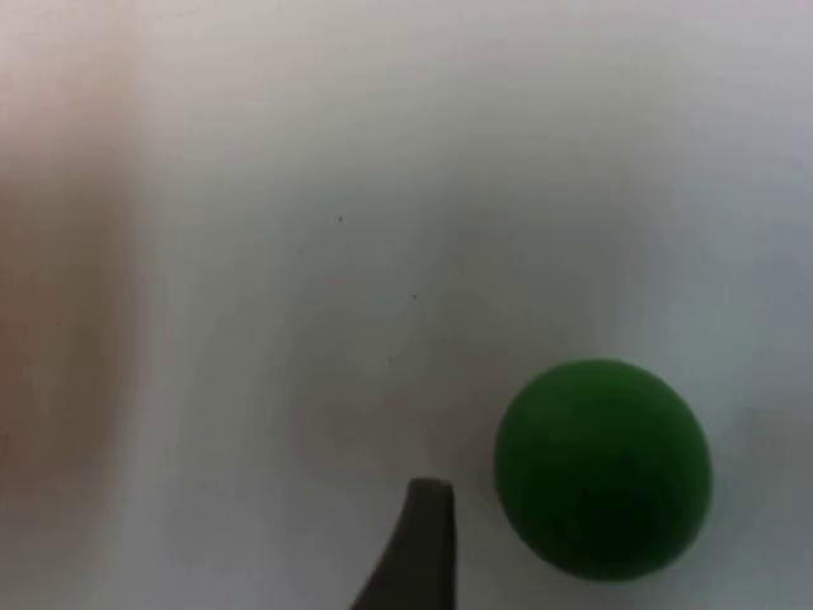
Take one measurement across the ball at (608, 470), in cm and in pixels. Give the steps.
Actual span ≈ 4.7 cm
Endpoints: (494, 470), (712, 470)
Span in the image = 712 - 494 = 218 px
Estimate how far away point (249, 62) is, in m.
0.20
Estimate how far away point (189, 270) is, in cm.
19.7
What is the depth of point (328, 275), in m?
0.19
